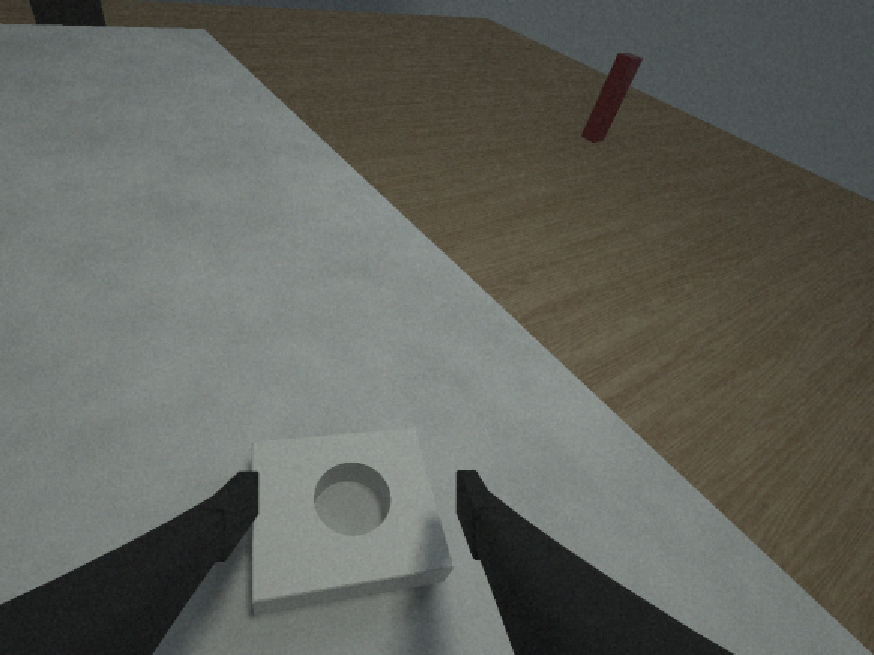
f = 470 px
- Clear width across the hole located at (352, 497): 29 mm
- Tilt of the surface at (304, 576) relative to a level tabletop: 0 deg
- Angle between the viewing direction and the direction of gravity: 48 deg
